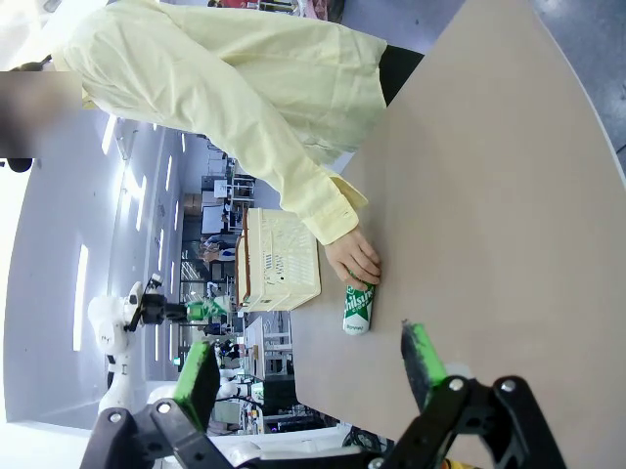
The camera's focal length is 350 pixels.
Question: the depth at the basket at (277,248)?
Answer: 96.4 cm.

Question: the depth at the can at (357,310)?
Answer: 65.5 cm.

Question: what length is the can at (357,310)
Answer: 8.8 cm.

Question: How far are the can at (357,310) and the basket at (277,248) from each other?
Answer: 37.6 cm.

